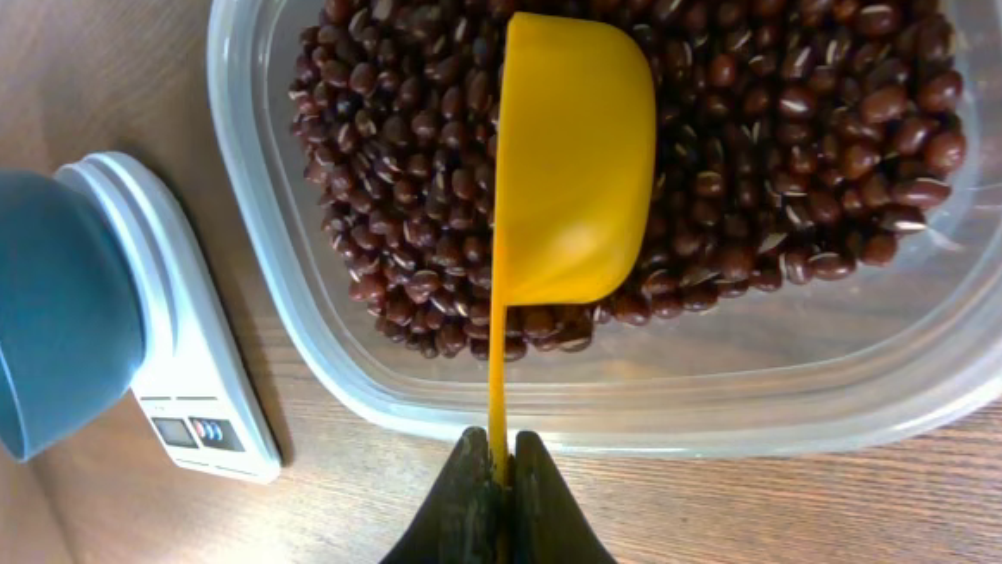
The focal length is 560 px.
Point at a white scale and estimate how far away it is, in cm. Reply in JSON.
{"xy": [194, 392], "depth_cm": 34.5}
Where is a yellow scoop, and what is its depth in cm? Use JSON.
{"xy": [576, 107], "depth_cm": 10.5}
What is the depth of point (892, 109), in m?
0.093
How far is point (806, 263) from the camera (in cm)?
10.6
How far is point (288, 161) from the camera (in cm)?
14.8
